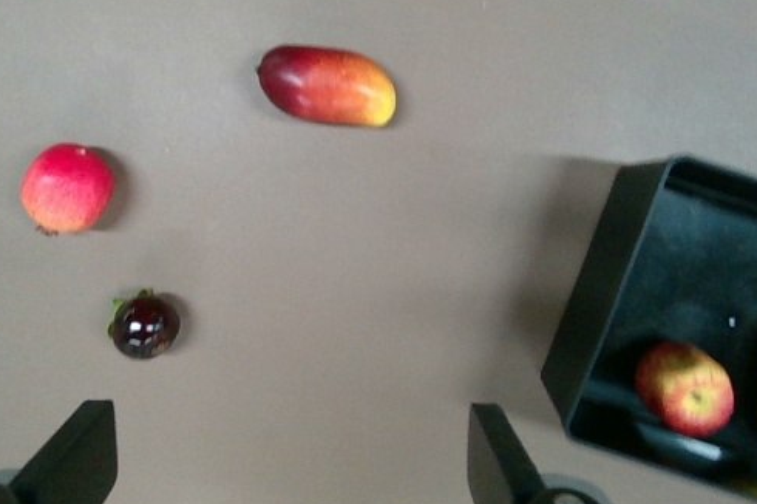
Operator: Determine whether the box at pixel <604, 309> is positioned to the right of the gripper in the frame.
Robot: Yes.
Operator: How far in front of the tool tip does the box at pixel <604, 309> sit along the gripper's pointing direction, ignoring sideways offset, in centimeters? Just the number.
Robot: 31.4
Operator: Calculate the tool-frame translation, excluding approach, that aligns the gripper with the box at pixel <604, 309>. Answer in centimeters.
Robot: right 23.2 and down 4.8
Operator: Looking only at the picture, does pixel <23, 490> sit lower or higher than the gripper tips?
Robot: Lower.
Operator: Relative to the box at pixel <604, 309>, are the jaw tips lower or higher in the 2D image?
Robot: Lower.
